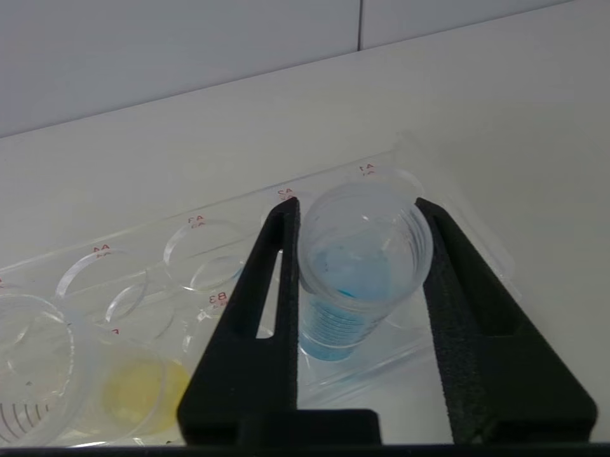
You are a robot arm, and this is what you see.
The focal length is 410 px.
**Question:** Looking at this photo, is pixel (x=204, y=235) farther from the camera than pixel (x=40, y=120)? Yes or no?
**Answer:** No

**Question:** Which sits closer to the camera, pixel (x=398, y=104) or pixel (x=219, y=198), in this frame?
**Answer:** Pixel (x=219, y=198)

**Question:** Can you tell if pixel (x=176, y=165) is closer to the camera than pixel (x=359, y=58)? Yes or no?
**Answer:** Yes

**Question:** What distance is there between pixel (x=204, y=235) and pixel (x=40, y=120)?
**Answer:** 6.8 in

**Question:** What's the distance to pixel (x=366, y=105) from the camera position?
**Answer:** 12.7 in

